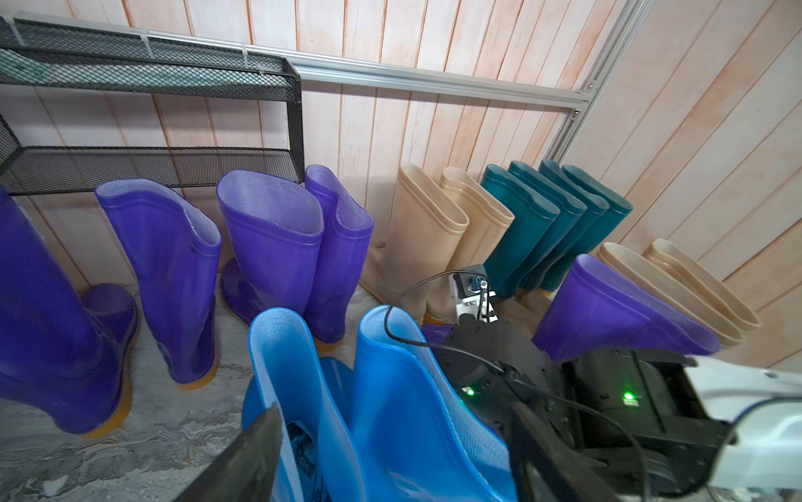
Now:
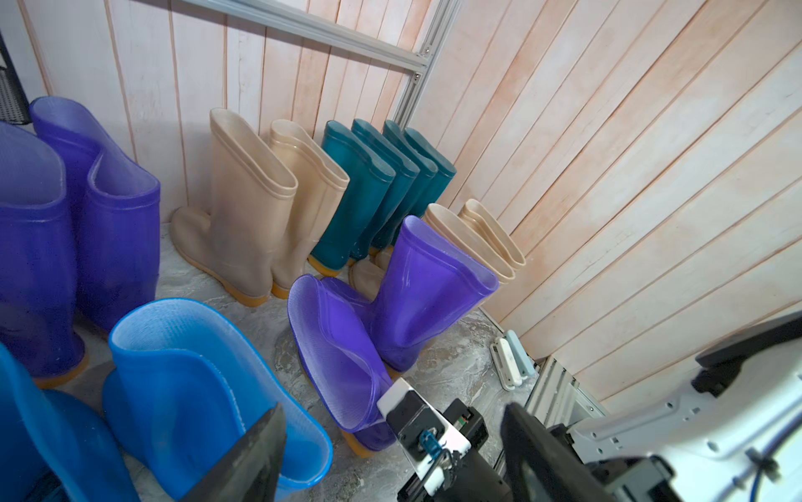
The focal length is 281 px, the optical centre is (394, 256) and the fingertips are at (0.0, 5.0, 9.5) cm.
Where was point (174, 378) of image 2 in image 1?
[393, 372]
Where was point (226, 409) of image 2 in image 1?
[433, 409]
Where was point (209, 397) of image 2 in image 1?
[415, 396]
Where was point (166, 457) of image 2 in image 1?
[364, 440]
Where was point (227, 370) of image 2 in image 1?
[431, 375]
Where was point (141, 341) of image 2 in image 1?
[376, 335]
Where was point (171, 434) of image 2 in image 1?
[372, 420]
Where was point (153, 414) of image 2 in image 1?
[371, 402]
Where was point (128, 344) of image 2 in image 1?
[370, 335]
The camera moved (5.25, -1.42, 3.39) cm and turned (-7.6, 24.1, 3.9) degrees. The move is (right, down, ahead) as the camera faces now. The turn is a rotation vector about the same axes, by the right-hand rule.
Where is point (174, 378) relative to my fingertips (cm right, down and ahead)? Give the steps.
Match in image 1: (393, 372)
Lens distortion: small
Corrected for the turn = (393, 372) rotated by (7.6, -24.1, -3.9) degrees = (278, 342)
Disparity in x = 278 − 174 = 104 px
Pixels from centre = 278 − 394 = -116 px
Depth = (focal length × move right − pixels from centre × move ahead) / disparity = (281 × 5.25 − (-116) × 3.39) / 104 = (1475.25 − (-393.24)) / 104 = 1868.49 / 104 = 18.0 cm
Right of the camera ≈ -14.1 cm
Down from the camera ≈ 7.3 cm
Offset = (right, down, depth) − fingertips = (-14.1, 7.3, 18.0) − (0.0, 5.0, 9.5) = (-14.1, 2.3, 8.5) cm
Is that point where the fingertips would close? no
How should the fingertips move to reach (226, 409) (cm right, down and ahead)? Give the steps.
Match in image 1: (433, 409)
Lens distortion: small
Corrected for the turn = (433, 409) rotated by (7.6, -24.1, -3.9) degrees = (323, 367)
Disparity in x = 323 − 226 = 97 px
Pixels from centre = 323 − 394 = -71 px
Depth = (focal length × move right − pixels from centre × move ahead) / disparity = (281 × 5.25 − (-71) × 3.39) / 97 = (1475.25 − (-240.69)) / 97 = 1715.94 / 97 = 17.7 cm
Right of the camera ≈ -10.6 cm
Down from the camera ≈ 9.0 cm
Offset = (right, down, depth) − fingertips = (-10.6, 9.0, 17.7) − (0.0, 5.0, 9.5) = (-10.6, 4.0, 8.2) cm
Is that point where the fingertips would close? no
